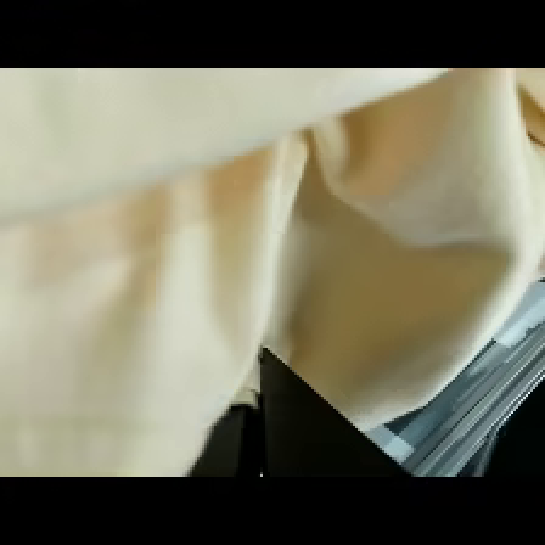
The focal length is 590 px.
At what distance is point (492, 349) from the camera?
397 millimetres

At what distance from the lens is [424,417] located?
35.9 cm

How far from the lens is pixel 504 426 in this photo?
0.472m

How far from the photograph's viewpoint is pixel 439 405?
1.207 feet

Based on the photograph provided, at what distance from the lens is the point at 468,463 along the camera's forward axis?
44.2 cm
